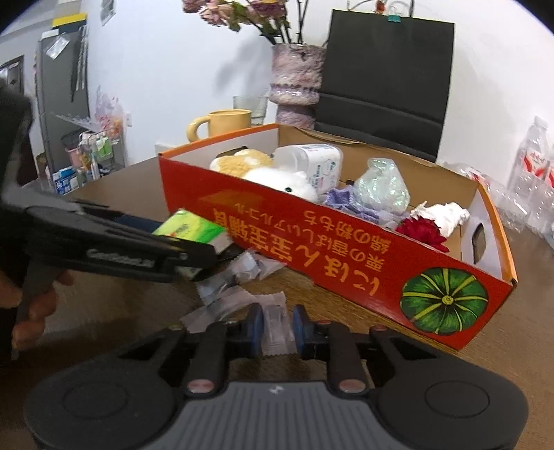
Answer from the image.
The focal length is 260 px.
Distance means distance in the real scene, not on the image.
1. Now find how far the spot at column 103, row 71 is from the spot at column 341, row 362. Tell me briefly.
Somewhere around 2.314 m.
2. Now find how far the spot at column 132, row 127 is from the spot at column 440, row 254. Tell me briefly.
Somewhere around 1.708 m.
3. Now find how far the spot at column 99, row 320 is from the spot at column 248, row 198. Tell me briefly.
Somewhere around 0.150 m.
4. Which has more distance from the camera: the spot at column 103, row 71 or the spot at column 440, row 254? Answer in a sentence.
I think the spot at column 103, row 71.
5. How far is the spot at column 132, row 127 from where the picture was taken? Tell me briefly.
1.285 m or so.
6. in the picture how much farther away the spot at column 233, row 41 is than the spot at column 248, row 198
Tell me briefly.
Roughly 0.426 m.
